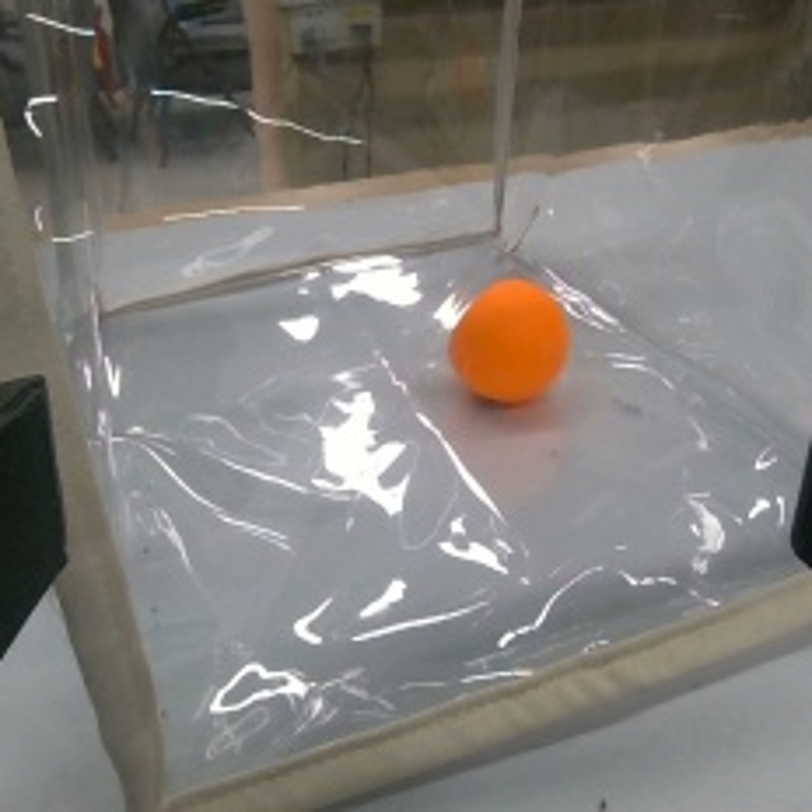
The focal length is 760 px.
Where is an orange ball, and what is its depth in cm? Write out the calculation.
Location: (509, 341)
Edges: (468, 387), (554, 301)
Apparent span = √((554 − 468)² + (387 − 301)²) = 122 px
Physical span ≈ 4.0 cm
Distance from the camera = focal length × physical span / apparent span = 760 × 4.0 / 122 = 24.9 cm
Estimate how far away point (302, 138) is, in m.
0.46
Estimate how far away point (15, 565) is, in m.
0.08
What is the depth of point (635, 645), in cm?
16.4
